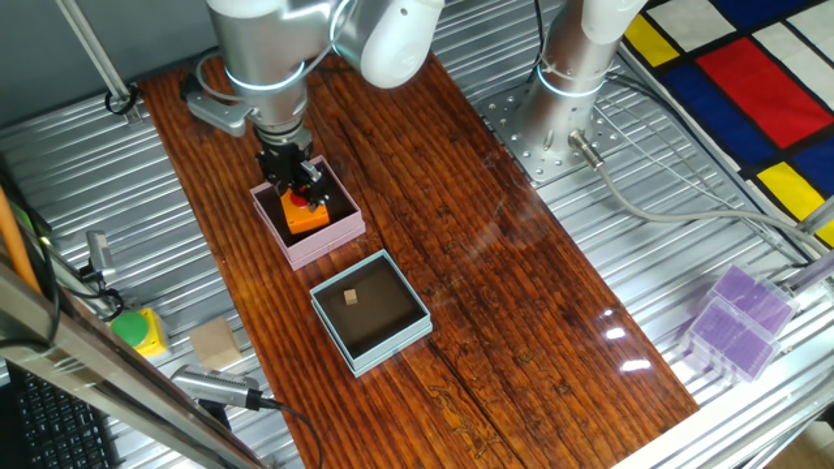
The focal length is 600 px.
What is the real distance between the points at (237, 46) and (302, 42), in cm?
7.7
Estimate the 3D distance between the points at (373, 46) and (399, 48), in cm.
3.1
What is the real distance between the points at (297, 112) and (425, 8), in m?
0.24
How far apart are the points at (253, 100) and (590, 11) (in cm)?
51.5
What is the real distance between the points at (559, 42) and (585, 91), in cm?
11.8
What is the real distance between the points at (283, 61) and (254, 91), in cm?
5.9
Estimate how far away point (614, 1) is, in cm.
89.0
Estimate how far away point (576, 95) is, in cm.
108.3
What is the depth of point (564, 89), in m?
1.07
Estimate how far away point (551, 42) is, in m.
1.02
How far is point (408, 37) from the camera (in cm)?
69.4
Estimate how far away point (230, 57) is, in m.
0.73
